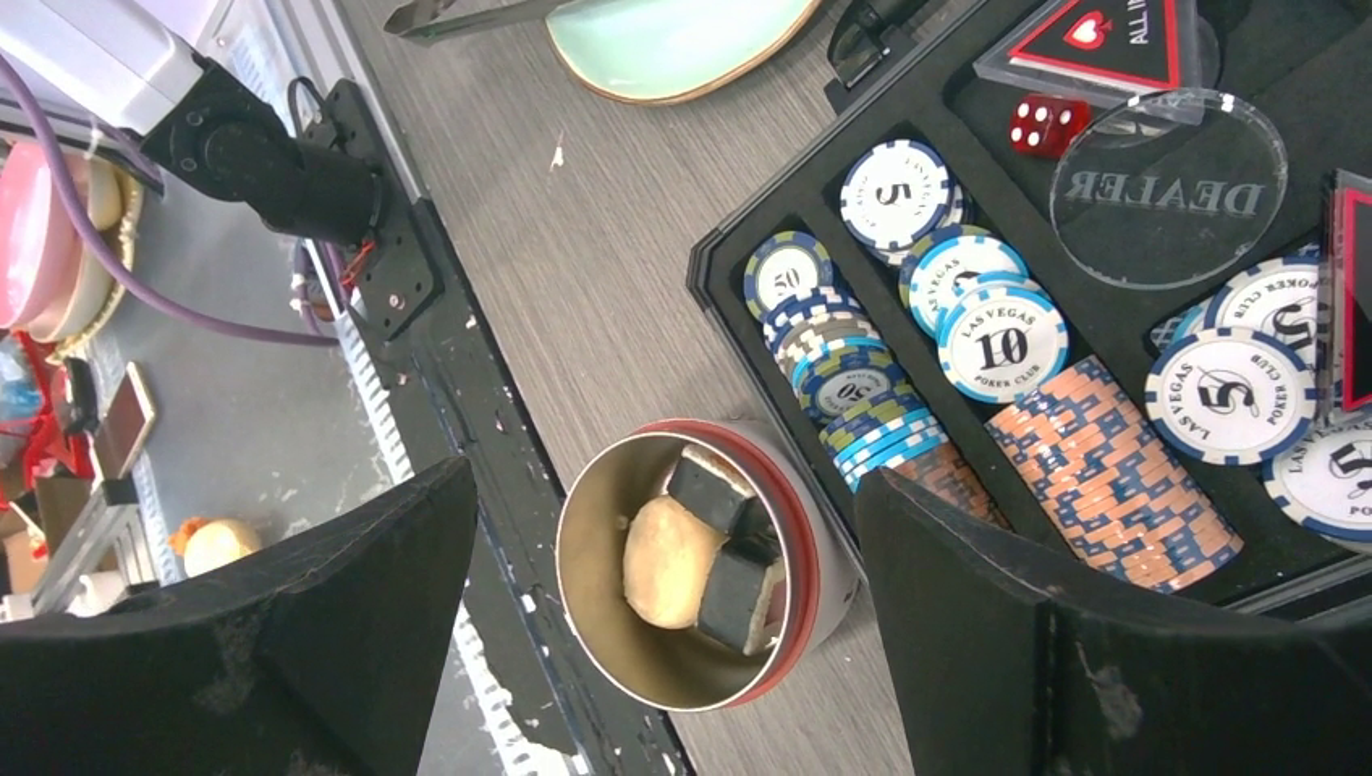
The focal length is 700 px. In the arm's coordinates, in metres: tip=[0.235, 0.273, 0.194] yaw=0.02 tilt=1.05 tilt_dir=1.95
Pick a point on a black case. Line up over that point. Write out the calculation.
Black case: at (1293, 41)
Going straight down, the gripper lands at: (888, 463)
Offset right in the image ~ 0.132 m
Offset up in the image ~ 0.122 m
Image right, in the arm's axes = (cos(yaw), sin(yaw)) = (cos(0.02), sin(0.02)) = (1.000, 0.020)
Image up, in the arm's axes = (-sin(yaw), cos(yaw)) = (-0.020, 1.000)
Move = offset right * image right + offset up * image up = 0.132 * (1.000, 0.020) + 0.122 * (-0.020, 1.000) = (0.130, 0.125) m
Goal = tip + move = (0.235, 0.273) + (0.130, 0.125) = (0.365, 0.398) m
Distance to move = sqrt(0.130**2 + 0.125**2) = 0.180 m
Lined up before the move (within 0.02 m)? 0.180 >= 0.02, so no
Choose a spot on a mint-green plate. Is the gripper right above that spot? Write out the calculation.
Mint-green plate: at (649, 49)
Going straight down, the gripper lands at: (888, 463)
Offset right in the image ~ -0.108 m
Offset up in the image ~ 0.211 m
Image right, in the arm's axes = (cos(yaw), sin(yaw)) = (cos(0.02), sin(0.02)) = (1.000, 0.020)
Image up, in the arm's axes = (-sin(yaw), cos(yaw)) = (-0.020, 1.000)
Move = offset right * image right + offset up * image up = -0.108 * (1.000, 0.020) + 0.211 * (-0.020, 1.000) = (-0.112, 0.209) m
Goal = tip + move = (0.235, 0.273) + (-0.112, 0.209) = (0.123, 0.482) m
Distance to move = sqrt((-0.112)**2 + 0.209**2) = 0.237 m
Lined up (within 0.02 m)? 0.237 >= 0.02, so no
